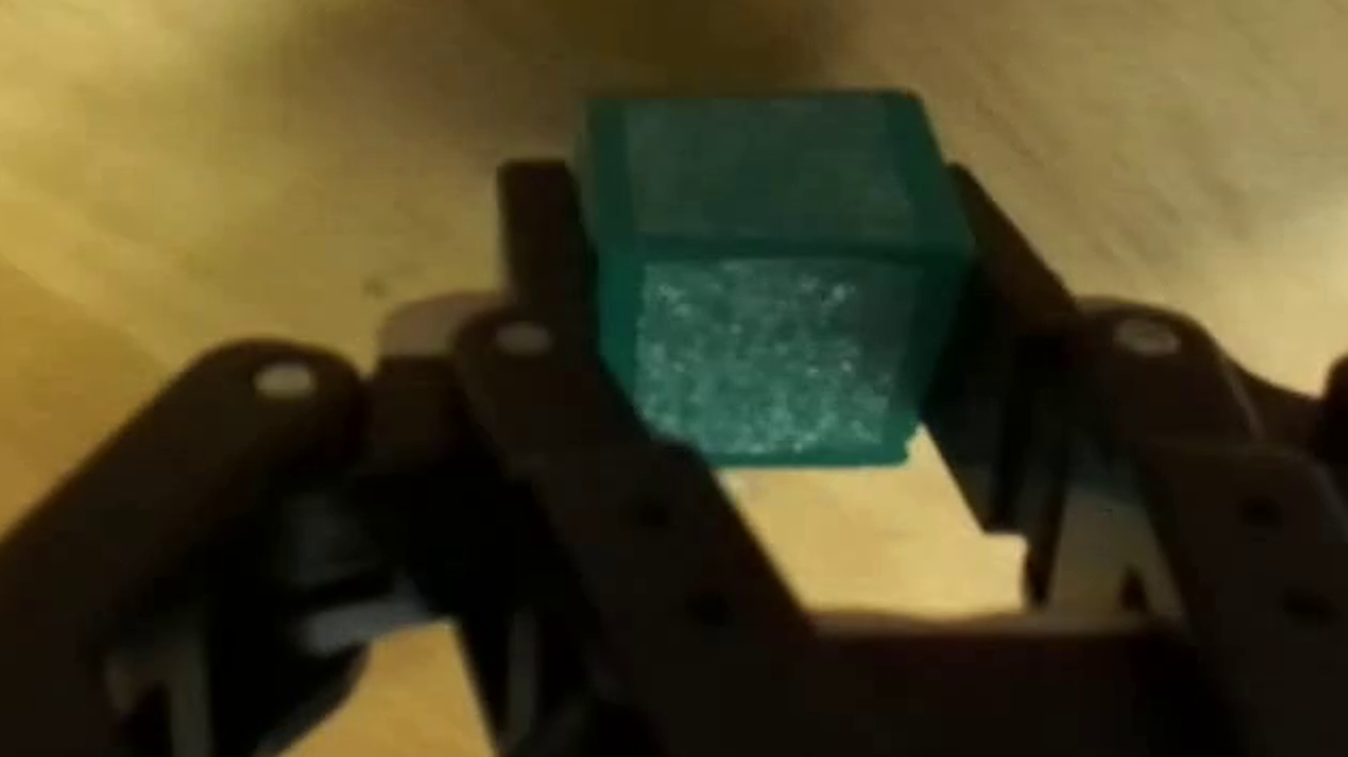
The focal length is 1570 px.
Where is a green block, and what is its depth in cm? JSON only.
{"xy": [773, 353], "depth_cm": 14.8}
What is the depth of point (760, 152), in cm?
15.2
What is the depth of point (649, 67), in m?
0.177
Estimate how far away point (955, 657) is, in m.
0.093
